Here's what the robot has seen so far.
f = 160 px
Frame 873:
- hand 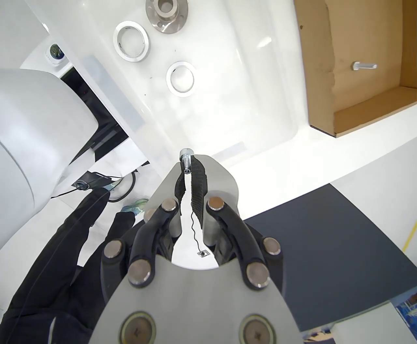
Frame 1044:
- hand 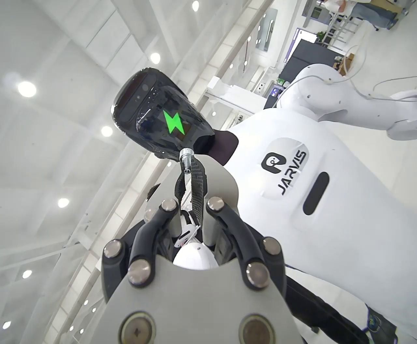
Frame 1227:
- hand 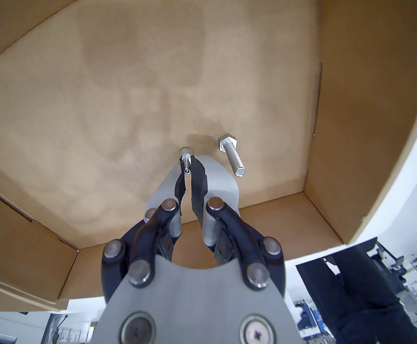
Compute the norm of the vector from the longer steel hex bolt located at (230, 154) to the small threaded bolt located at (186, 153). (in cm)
4 cm.
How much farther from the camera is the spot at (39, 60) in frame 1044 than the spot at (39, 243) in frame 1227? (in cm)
227 cm.
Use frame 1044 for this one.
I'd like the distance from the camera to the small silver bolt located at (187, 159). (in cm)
12 cm.
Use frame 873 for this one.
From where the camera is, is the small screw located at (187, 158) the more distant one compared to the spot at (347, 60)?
No.
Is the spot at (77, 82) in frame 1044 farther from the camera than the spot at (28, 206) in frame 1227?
Yes.
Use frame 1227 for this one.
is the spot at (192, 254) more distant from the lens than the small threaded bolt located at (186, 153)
Yes.
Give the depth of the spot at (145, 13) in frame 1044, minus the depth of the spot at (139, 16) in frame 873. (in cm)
305 cm.
